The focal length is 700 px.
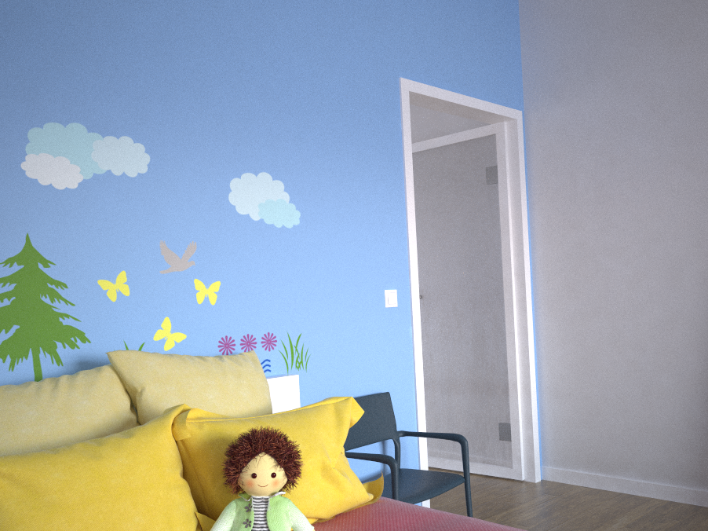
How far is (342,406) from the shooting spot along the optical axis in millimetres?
2154

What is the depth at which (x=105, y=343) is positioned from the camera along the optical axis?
2.25 metres

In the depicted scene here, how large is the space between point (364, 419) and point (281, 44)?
1584 millimetres

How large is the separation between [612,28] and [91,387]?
3.15 metres

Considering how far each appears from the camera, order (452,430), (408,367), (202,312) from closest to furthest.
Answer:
(202,312) → (408,367) → (452,430)

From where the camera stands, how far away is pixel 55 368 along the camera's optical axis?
2134 mm

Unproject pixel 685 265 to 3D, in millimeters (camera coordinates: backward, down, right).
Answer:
(-3406, 3, 1627)

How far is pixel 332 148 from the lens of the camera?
9.88ft

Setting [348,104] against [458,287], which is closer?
[348,104]

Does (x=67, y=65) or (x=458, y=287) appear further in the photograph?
(x=458, y=287)

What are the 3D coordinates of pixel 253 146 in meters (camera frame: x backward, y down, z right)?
(-2.72, -0.46, -0.39)

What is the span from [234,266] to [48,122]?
80cm

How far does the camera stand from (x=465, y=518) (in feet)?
6.38

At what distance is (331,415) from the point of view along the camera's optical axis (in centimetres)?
210

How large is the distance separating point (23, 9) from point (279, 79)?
38.5 inches

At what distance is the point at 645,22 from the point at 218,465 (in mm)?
3096

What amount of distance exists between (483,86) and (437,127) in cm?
75

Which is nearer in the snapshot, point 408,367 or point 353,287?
point 353,287

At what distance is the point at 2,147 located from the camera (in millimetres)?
2088

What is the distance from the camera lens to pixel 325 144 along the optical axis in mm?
2983

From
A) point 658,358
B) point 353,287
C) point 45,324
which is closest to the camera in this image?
point 45,324

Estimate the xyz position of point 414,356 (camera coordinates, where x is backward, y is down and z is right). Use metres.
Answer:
(-3.26, 0.43, 0.28)

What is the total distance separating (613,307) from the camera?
3.67 metres
